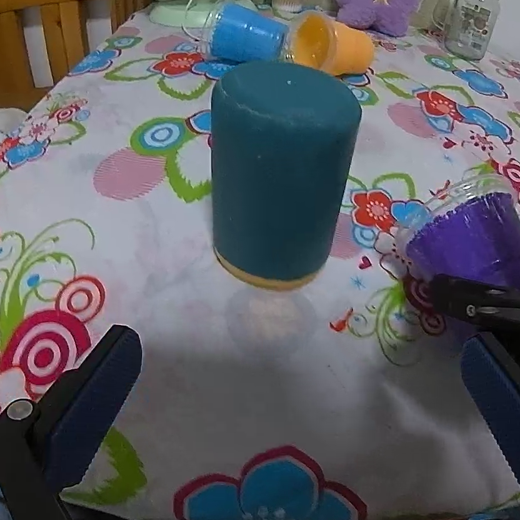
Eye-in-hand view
If the blue cup at <249, 33> and the teal cup at <280, 174> swapped places, would the blue cup at <249, 33> end up closer to the camera than it is now? yes
Suppose this photo were printed on window glass so it reads correctly from indoors. Seen from indoors, is the orange cup at <334, 42> to the right or left of the blue cup at <249, 33>? right
If the wrist rolled 180 degrees so the camera is upside down, would the orange cup at <334, 42> show up to the left or right of the blue cup at <249, 33>? left
